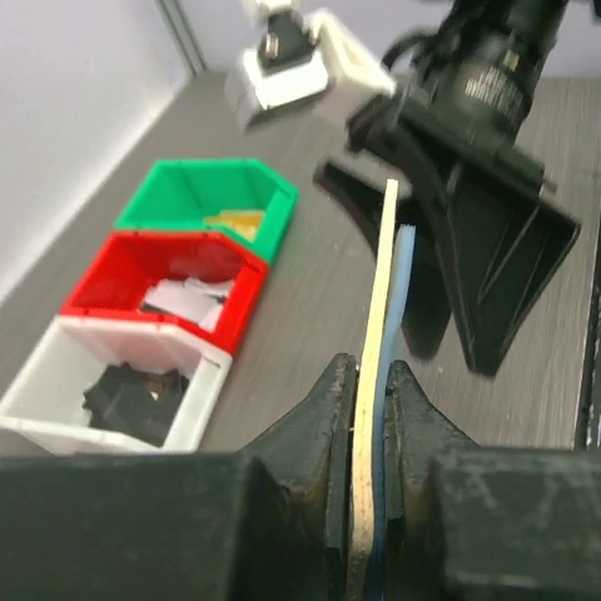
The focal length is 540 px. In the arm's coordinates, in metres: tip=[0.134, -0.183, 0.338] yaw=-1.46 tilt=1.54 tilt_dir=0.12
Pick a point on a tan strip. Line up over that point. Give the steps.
Tan strip: at (362, 512)
Spot straight below the gripper: (450, 594)
Error right in the picture ≈ 0.007 m (as if seen from straight overhead; perspective puts the point's pixel left of the landing spot)
Error up in the picture ≈ -0.051 m (as if seen from straight overhead; perspective puts the point's pixel above the landing spot)
Picture right, in the arm's axes = (cos(yaw), sin(yaw)) = (cos(-1.46), sin(-1.46)) = (0.111, -0.994)
Picture up, in the arm's axes = (-sin(yaw), cos(yaw)) = (0.994, 0.111)
Move = error right * picture right + error up * picture up = 0.007 * (0.111, -0.994) + (-0.051) * (0.994, 0.111) = (-0.050, -0.013) m
Target = tip + move = (0.134, -0.183) + (-0.050, -0.013) = (0.084, -0.196) m
Length of the move = sqrt((-0.050)^2 + (-0.013)^2) = 0.052 m
Already lined up (within 0.02 m)? 0.052 >= 0.02, so no
